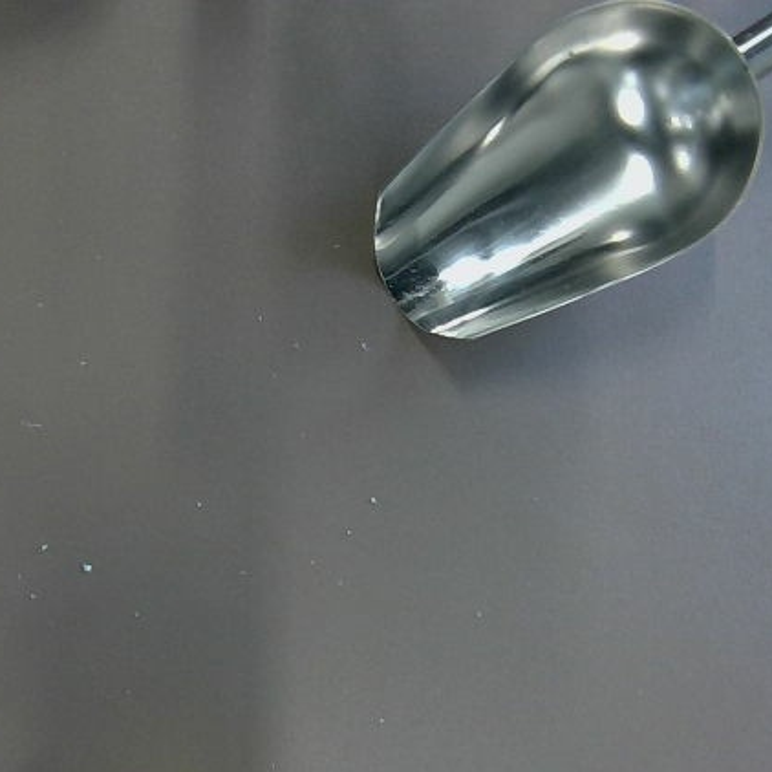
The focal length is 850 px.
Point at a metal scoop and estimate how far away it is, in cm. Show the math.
Position in the image: (573, 174)
Edge pixels: (541, 39), (703, 235)
Apparent size = √((703 − 541)² + (235 − 39)²) = 254 px
Actual size ≈ 9.6 cm
Distance from the camera = focal length × actual size / apparent size = 850 × 9.6 / 254 = 32.1 cm
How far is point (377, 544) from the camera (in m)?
0.344
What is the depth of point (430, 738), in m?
0.338
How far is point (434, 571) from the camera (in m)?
0.343
